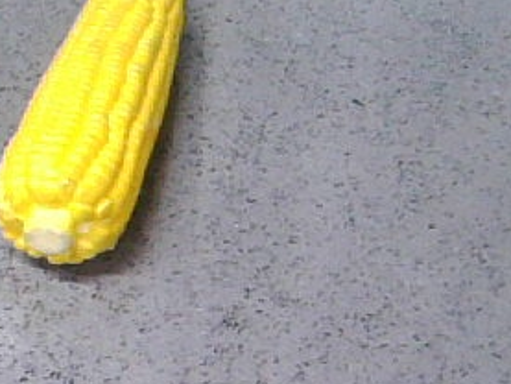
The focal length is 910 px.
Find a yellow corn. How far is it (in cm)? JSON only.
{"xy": [67, 183], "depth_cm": 30.5}
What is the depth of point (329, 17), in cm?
44.2
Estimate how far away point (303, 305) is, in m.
0.329
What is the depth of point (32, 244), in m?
0.315
